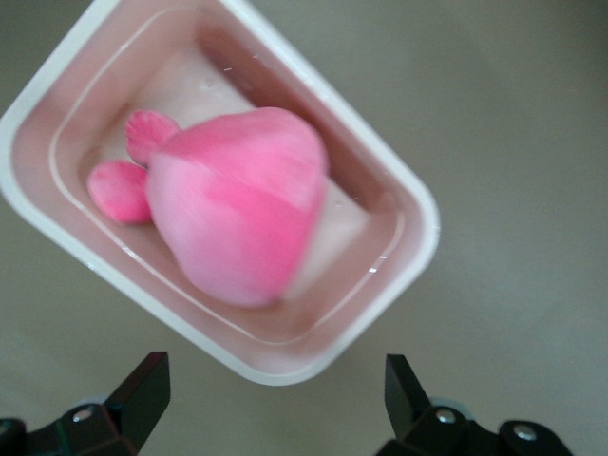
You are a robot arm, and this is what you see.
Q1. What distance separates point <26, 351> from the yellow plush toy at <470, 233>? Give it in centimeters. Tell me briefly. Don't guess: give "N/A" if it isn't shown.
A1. N/A

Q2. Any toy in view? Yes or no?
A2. yes

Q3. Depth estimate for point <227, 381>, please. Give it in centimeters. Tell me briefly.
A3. Point <227, 381> sits 49.5 cm from the camera.

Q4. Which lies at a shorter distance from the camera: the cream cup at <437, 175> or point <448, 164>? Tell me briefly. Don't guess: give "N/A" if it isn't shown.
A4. N/A

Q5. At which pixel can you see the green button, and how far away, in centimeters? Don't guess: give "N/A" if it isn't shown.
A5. N/A

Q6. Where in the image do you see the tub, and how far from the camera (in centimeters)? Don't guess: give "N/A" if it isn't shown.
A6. <403, 252>, 34.9 cm

